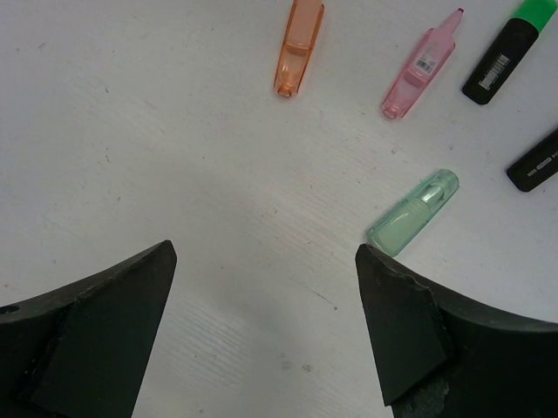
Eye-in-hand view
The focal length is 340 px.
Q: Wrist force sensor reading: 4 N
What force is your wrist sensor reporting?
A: 4 N
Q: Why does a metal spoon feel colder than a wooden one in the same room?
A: Metal conducts heat away from your hand faster than wood does.
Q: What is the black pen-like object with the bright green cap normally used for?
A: Highlighting or marking text
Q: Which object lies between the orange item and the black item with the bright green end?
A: The pink translucent pen-shaped item lies between them.
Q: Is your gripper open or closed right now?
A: It is open
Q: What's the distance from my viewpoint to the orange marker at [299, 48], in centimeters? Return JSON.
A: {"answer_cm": 27.0}
